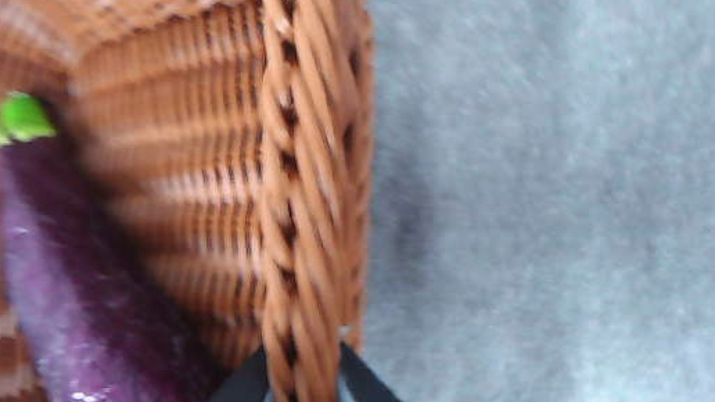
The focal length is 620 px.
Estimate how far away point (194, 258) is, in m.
0.200
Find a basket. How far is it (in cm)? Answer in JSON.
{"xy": [194, 36], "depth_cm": 20.8}
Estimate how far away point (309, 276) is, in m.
0.107
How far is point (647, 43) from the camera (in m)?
0.160
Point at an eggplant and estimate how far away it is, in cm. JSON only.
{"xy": [124, 368], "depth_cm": 16.5}
